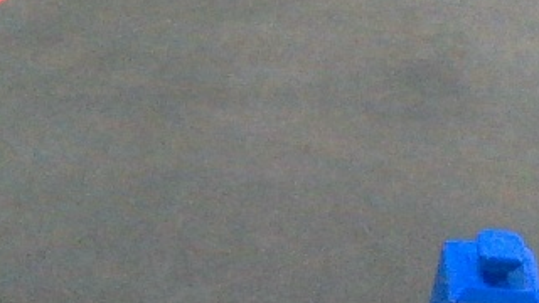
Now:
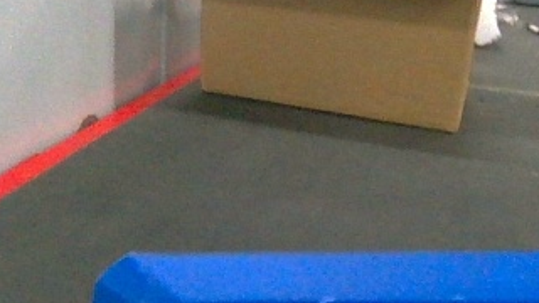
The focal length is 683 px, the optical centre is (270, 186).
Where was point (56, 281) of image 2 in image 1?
[15, 107]
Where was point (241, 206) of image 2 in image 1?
[191, 29]
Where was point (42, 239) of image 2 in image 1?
out of view
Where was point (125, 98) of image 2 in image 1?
out of view
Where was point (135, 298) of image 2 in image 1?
on the gripper
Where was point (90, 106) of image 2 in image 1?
out of view
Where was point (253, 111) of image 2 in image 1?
out of view
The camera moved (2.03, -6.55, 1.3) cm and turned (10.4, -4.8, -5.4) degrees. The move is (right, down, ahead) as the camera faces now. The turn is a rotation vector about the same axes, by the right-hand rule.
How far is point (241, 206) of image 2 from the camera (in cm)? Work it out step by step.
In image 1: (191, 29)
Lens distortion: small
With the camera's turn undone = (191, 29) rotated by (-10.4, 4.8, 5.4) degrees = (259, 152)
Parallax in y = 152 - 206 = -54 px
Pixels from centre = 152 - 186 = -34 px
Depth = (focal length × move down - pixels from centre × move ahead) / parallax = (683 × (-6.55) - (-34) × 1.3) / (-54) = (-4473.65 - (-44.2)) / (-54) = -4429.45 / (-54) = 82.0 cm
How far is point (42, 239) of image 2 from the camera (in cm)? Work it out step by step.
In image 1: out of view, so can't triangulate
Depth ≈ 70.6 cm
